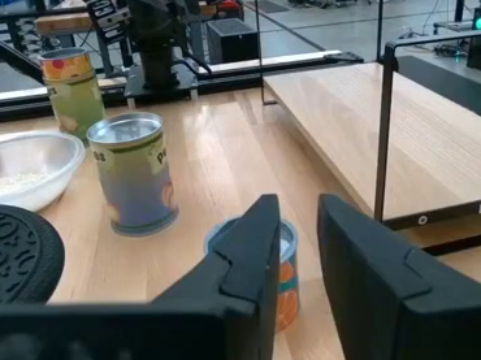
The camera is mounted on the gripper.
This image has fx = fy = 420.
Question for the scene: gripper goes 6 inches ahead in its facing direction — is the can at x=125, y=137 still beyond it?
Yes.
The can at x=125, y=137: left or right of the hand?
For the can at x=125, y=137, it's left.
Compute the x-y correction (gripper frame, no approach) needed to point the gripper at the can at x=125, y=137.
Shift 5.0 inches left and 2.5 inches down.
